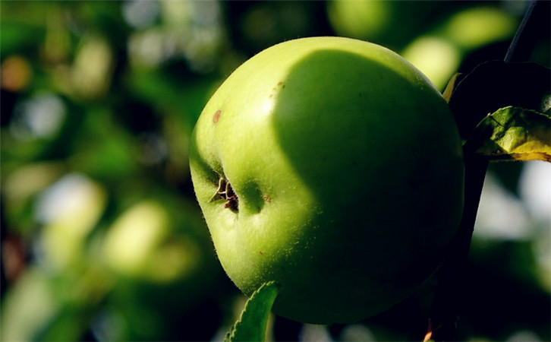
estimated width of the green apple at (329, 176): 70 millimeters.
